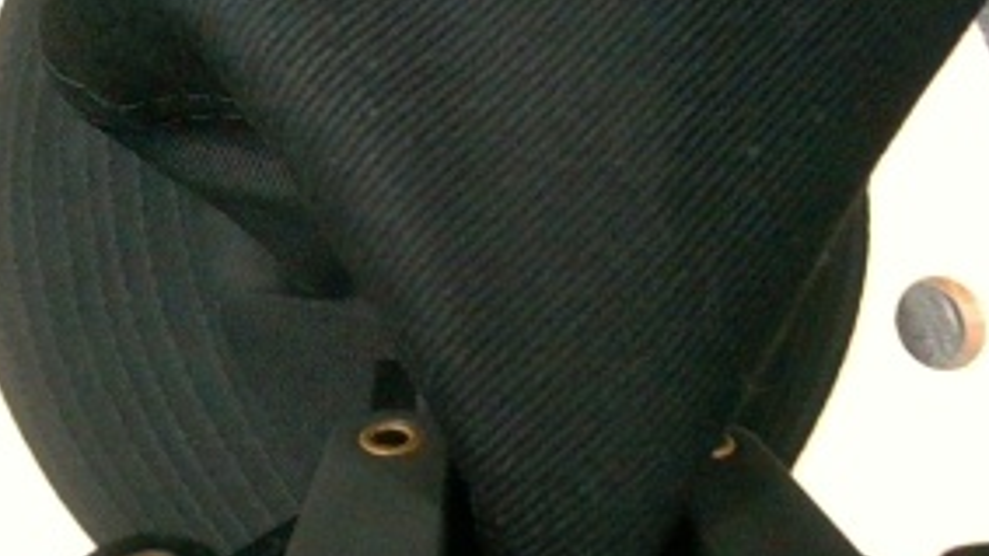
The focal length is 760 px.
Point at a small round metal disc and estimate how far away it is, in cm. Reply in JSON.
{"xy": [941, 323], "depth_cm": 38.6}
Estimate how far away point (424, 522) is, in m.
0.067
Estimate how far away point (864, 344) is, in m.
0.385
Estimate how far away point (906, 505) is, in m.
0.372
